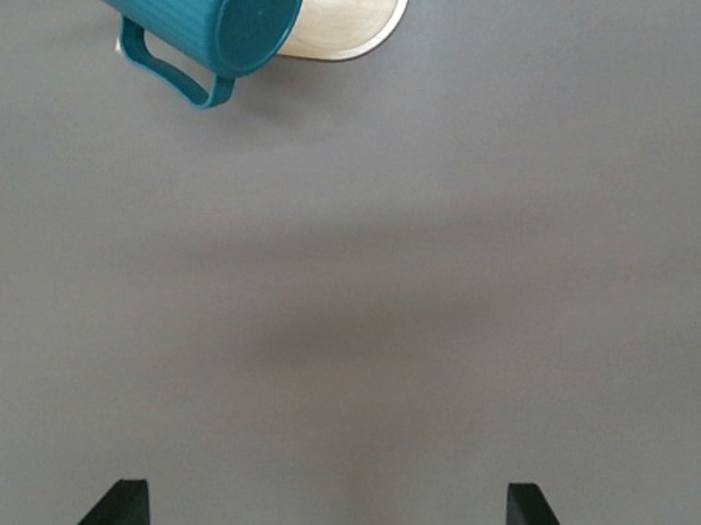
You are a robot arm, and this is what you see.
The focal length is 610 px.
which is nearer, point [49, 422] or point [21, 74]
Reply in plain English. -> Of point [49, 422] and point [21, 74], the one in front from the camera's view is point [21, 74].
Judging by depth only, is point [620, 377] nearer to the viewer than point [74, 28]? -> No
Relative to the camera, is point [206, 478] nearer than point [381, 83]? -> No
